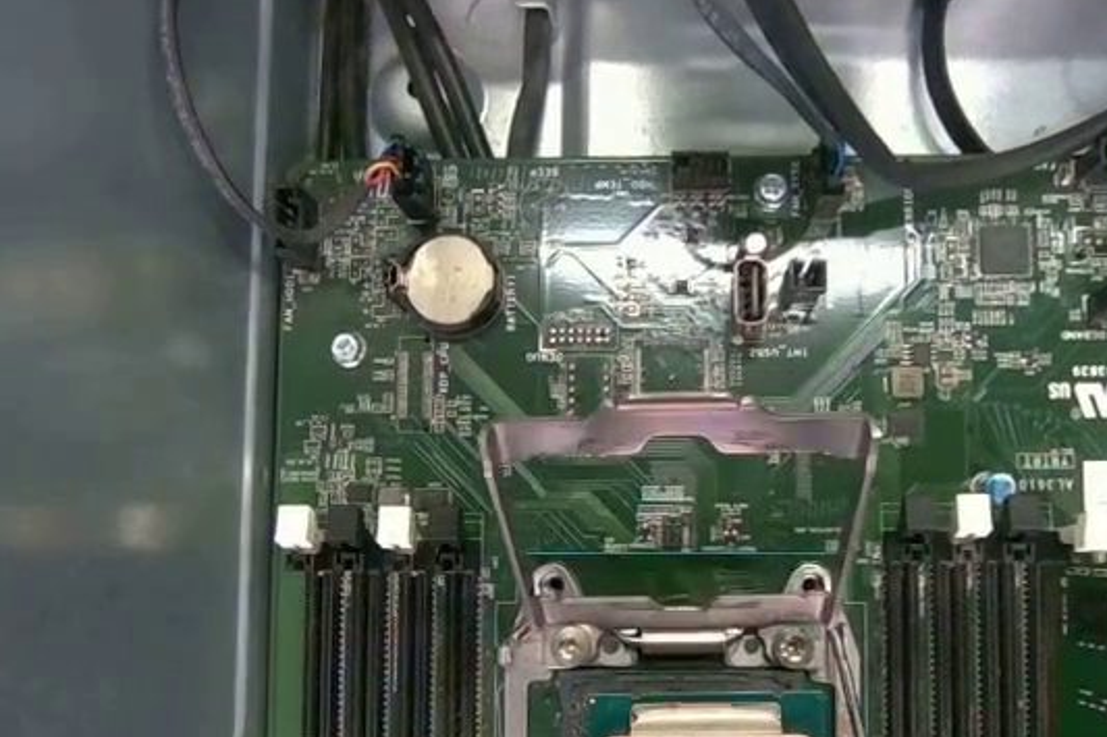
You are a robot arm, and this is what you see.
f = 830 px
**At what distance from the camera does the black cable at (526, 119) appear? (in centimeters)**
20.1 cm or so.

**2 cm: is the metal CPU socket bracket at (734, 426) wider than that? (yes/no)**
yes

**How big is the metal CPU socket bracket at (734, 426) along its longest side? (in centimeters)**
Best guess, 8.0 cm.

